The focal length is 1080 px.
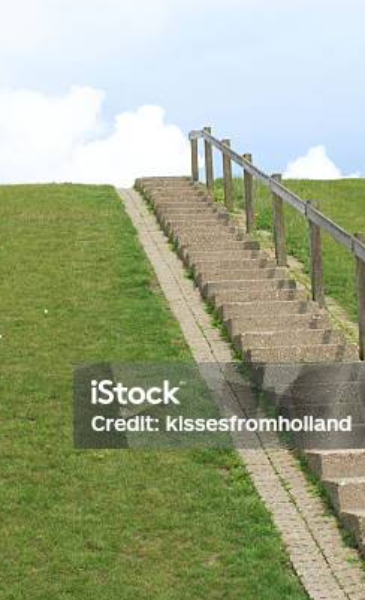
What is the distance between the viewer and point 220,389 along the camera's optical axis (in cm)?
1281

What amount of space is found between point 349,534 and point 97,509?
226 centimetres

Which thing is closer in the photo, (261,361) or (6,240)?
(261,361)

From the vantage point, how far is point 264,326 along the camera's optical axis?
14786 millimetres

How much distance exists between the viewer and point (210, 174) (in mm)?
25419

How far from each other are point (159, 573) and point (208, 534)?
2.49ft

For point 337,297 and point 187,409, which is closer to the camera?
point 187,409

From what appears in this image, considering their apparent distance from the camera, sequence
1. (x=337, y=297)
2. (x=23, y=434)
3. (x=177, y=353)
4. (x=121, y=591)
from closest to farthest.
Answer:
(x=121, y=591) → (x=23, y=434) → (x=177, y=353) → (x=337, y=297)

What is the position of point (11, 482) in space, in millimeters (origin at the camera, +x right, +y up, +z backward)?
(-1643, -1748, -10420)

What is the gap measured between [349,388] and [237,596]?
421 cm

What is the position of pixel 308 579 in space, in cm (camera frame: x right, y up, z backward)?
(103, -228, -893)

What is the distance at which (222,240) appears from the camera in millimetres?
20074

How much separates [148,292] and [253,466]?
6517 mm

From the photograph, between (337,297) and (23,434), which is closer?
(23,434)

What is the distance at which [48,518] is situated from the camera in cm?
971

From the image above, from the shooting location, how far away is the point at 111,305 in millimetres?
16243

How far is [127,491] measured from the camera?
1022 cm

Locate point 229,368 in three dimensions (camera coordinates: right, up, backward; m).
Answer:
(0.58, -0.85, -13.45)

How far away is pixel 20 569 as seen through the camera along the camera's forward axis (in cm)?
895

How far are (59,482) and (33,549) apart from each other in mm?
1218

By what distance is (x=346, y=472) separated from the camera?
414 inches

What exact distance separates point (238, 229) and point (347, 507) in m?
11.2

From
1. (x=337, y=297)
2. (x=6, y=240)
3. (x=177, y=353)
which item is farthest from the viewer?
(x=6, y=240)
